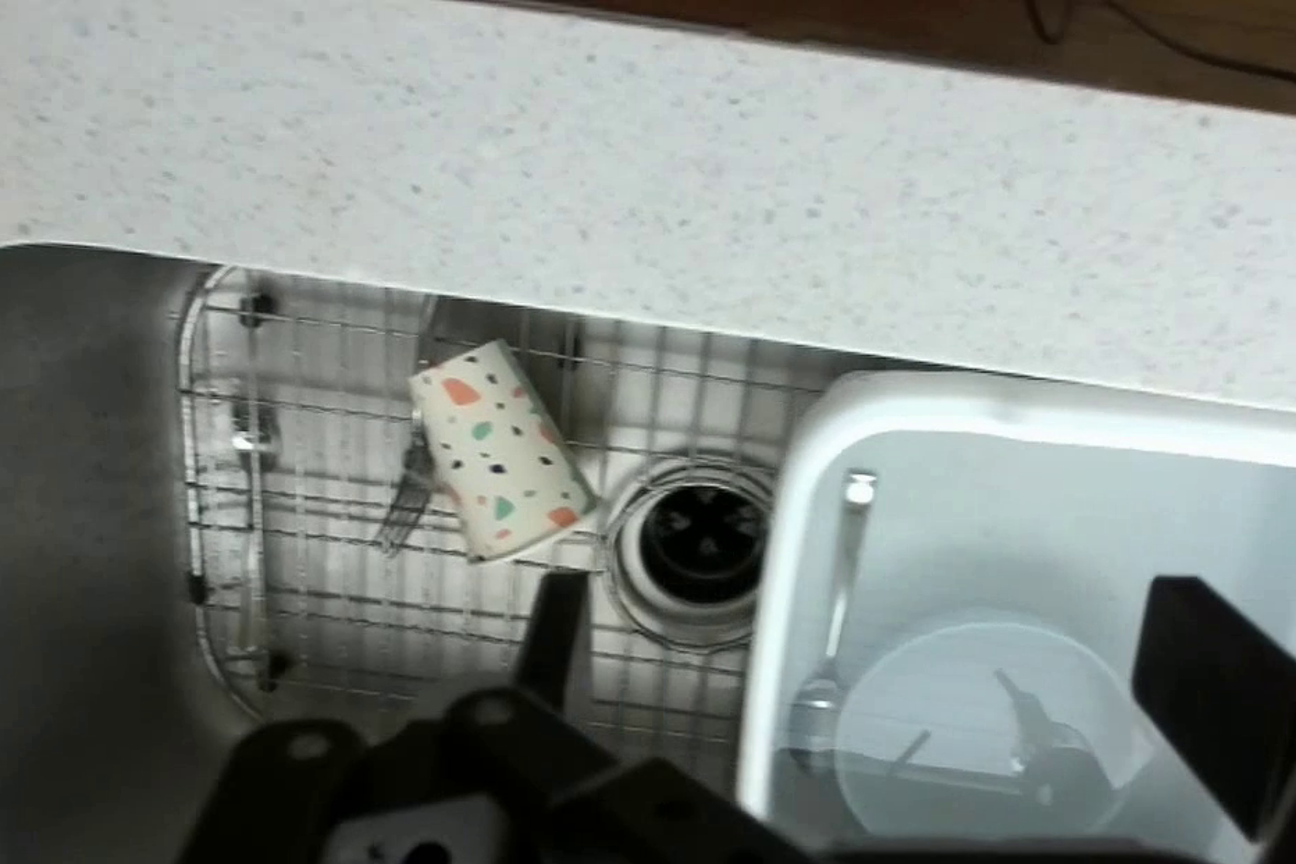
Between the sink @ (39, 557) and the fork @ (409, 496), the object deeper in the scene is the fork.
Tip to tip, the cup @ (505, 451) measures about 11.2 centimetres.
Side to side, the width of the cup @ (505, 451) is about 7.2 centimetres.
